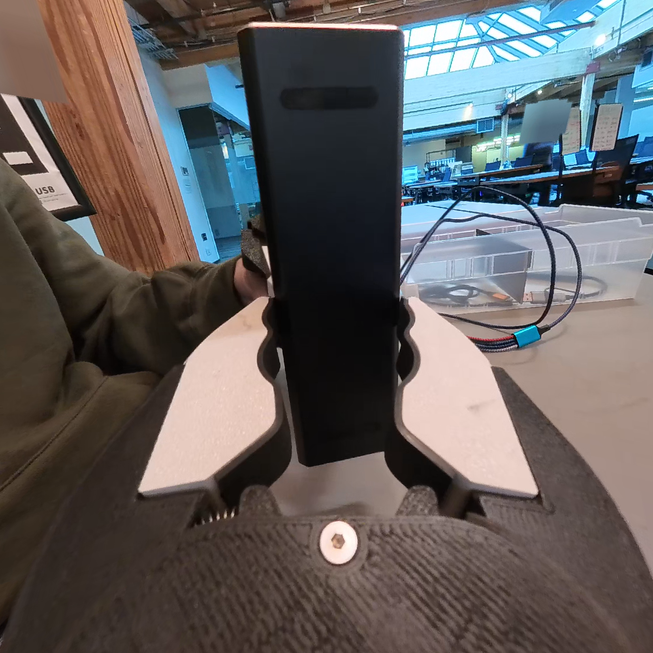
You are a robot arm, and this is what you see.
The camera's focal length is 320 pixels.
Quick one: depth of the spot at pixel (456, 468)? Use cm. 6.4 centimeters
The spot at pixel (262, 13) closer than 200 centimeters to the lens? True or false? false
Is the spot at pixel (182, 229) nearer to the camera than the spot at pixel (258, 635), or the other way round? the spot at pixel (258, 635)
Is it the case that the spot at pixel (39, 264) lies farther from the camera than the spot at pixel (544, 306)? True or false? false
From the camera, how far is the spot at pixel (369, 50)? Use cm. 9.1 centimeters
